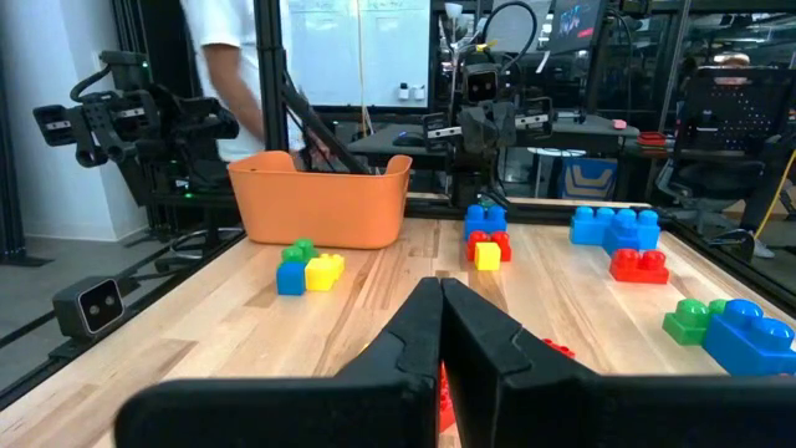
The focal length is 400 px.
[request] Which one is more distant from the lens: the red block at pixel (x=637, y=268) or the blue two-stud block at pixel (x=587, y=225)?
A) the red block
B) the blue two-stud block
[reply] B) the blue two-stud block
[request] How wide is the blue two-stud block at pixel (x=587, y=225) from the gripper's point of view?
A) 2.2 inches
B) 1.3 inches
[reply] A) 2.2 inches
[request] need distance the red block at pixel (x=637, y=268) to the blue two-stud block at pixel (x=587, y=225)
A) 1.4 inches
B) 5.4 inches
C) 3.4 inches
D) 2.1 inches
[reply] B) 5.4 inches
